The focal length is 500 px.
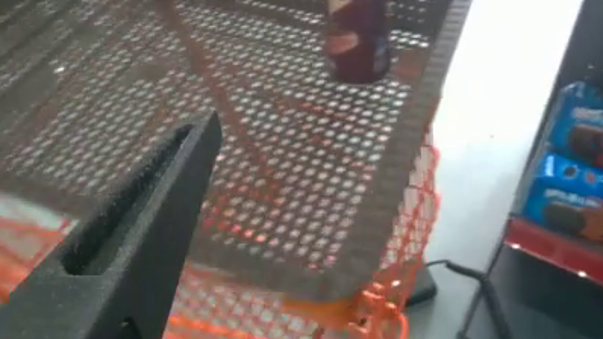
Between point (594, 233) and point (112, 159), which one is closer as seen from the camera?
point (112, 159)

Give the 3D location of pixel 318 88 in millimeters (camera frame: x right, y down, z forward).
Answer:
(17, -73, 447)

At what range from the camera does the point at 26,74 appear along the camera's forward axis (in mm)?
502

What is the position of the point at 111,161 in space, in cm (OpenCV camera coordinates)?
(-15.2, -0.7, 42.7)

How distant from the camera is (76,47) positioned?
1.704 feet

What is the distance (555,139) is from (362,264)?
0.535 meters

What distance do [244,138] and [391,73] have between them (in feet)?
0.478

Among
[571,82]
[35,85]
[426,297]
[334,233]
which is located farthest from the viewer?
[426,297]

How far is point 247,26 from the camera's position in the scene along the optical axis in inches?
20.12

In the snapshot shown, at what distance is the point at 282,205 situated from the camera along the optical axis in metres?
0.374

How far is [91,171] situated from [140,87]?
3.79 inches

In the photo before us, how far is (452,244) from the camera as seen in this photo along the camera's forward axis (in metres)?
1.146

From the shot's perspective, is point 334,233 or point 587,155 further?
point 587,155

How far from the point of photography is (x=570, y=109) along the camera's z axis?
0.666 meters

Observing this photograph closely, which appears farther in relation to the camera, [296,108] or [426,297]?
[426,297]

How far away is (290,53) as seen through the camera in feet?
1.573

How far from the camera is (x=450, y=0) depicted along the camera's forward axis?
447 millimetres

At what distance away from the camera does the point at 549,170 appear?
2.042 ft

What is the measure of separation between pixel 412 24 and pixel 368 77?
9.7 cm

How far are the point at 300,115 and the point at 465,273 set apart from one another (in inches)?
30.70

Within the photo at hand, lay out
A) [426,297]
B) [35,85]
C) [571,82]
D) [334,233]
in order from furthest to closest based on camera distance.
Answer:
1. [426,297]
2. [571,82]
3. [35,85]
4. [334,233]

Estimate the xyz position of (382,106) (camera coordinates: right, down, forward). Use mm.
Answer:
(71, -54, 423)

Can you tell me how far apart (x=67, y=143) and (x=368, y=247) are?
0.297 meters
